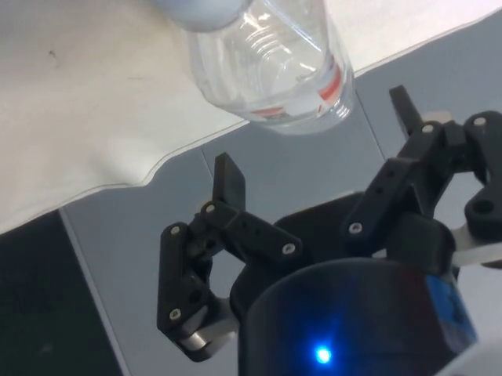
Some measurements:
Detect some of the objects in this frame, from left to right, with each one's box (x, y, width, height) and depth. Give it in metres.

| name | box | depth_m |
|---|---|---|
| white cloth | [0, 0, 502, 233] | 0.291 |
| clear plastic bottle | [188, 0, 167, 133] | 0.186 |

